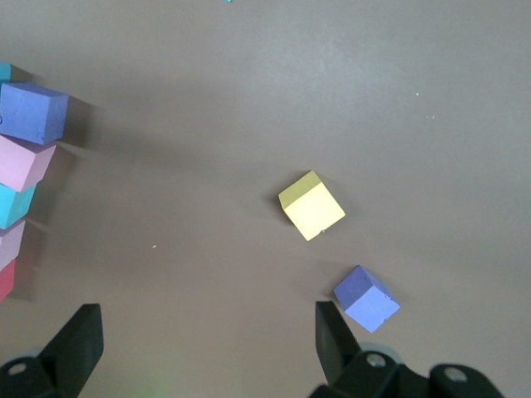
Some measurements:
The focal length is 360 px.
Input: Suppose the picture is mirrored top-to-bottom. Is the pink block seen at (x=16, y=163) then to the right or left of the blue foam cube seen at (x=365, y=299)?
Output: left
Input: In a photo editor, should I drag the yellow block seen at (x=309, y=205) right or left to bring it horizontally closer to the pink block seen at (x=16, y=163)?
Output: left
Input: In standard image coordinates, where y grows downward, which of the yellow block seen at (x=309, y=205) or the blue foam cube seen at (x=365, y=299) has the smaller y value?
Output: the yellow block
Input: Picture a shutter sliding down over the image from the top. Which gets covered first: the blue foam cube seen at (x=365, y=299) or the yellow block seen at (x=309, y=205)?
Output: the yellow block
